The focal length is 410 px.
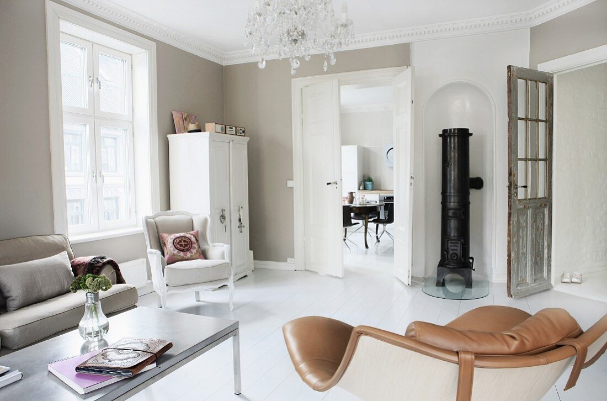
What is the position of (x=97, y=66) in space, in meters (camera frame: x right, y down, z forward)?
(-2.09, -1.37, 4.18)

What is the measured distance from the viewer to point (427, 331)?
3.92 ft

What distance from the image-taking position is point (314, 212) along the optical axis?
5.31 m

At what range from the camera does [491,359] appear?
111 centimetres

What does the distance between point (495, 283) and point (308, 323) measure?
3.45 meters

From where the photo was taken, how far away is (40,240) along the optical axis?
3.20 metres

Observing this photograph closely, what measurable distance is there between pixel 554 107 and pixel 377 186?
18.2ft

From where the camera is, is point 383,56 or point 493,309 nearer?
point 493,309

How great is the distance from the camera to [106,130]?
14.1ft

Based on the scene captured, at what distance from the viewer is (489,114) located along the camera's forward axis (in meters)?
4.69

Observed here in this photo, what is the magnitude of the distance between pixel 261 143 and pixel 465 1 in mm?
2931

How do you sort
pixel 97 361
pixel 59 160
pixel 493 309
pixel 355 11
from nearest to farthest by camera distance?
pixel 97 361 → pixel 493 309 → pixel 59 160 → pixel 355 11

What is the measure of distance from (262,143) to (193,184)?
133 cm

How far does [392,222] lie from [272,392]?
529cm

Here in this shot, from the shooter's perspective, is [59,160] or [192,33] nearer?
[59,160]

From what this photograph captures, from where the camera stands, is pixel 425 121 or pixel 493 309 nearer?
pixel 493 309

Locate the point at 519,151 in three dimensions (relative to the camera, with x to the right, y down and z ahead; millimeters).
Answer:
(2226, -509, 4223)

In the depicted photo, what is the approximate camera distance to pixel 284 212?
555 centimetres

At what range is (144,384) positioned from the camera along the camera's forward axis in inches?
69.8

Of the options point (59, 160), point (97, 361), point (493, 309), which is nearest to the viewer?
point (97, 361)

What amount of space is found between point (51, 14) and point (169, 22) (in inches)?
50.4

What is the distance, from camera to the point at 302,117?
5371 mm

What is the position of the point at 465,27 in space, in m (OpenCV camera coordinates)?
(1.80, -1.92, 4.57)
